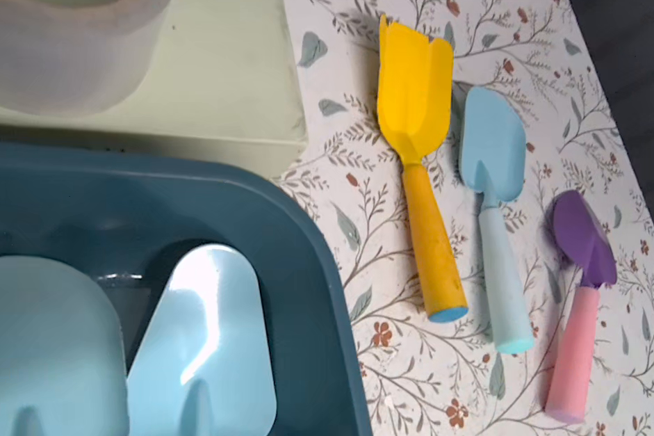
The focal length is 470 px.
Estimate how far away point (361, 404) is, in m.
0.191
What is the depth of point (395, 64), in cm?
32.6
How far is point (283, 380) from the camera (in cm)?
22.8
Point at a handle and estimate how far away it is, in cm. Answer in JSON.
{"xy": [438, 275], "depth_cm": 29.3}
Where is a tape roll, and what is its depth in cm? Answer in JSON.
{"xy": [39, 58], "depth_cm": 15.5}
